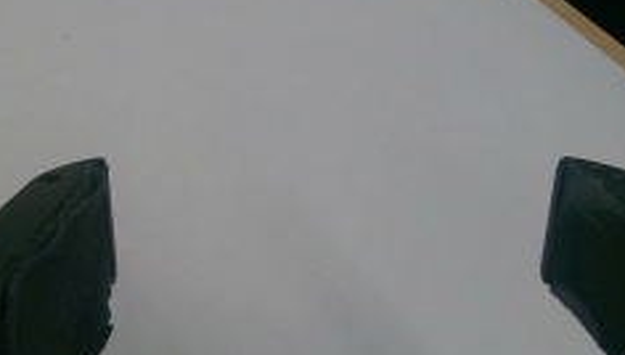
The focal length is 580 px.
**In this image, which is closer: the spot at <25, 279> or the spot at <448, 99>?**
spot at <25, 279>

**The spot at <448, 99> is how far from the spot at <440, 351> (inches)? Round it. Leave out the unit.**
5

**Estimate how far the spot at <607, 282> lies from the spot at <260, 104> in the physical scene. Answer in inches. Round it. Leave out the unit.**
6

**Find the distance between the spot at <607, 282> and the camera. Answer in inches. Round it. Leave out the unit.**
3

**Depth reading at the spot at <223, 351> (inches)? Round it. Leave out the unit.**
6

**What is the distance between the camera and the spot at <440, 351> (inches)? Round it. Leave out the unit.**
7

**Which sits further from the lens, the spot at <260, 104> or the spot at <552, 101>?**
spot at <552, 101>

